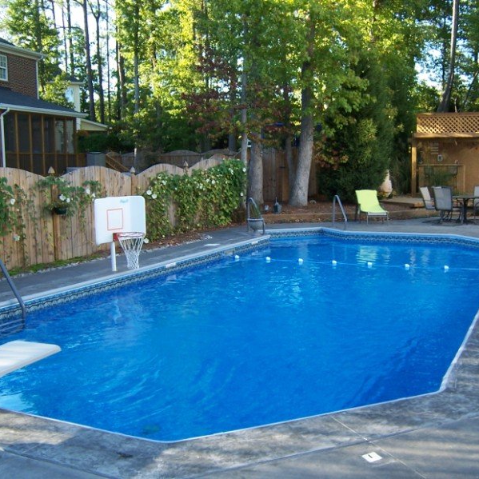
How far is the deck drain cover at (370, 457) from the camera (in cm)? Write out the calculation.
Endpoints: (361, 455), (382, 458)
Real size ≈ 11.2 cm
Size in pixels = √((382 - 361)² + (458 - 455)²) = 21 px
Focal length ≈ 630 px
Depth = focal length · real size / size in pixels = 630 · 11.2 / 21 = 336.0 cm
